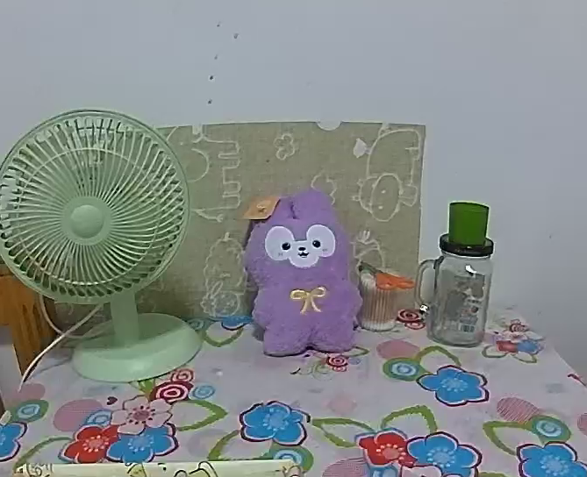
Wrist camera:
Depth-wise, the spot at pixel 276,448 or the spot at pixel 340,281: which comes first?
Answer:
the spot at pixel 276,448
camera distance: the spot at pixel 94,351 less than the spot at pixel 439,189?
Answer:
yes
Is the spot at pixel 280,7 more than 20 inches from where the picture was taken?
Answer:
yes
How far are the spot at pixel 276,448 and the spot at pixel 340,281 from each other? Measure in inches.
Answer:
10.3 inches
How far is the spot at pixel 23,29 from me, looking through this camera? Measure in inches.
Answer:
26.3 inches
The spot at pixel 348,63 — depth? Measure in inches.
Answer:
28.7 inches
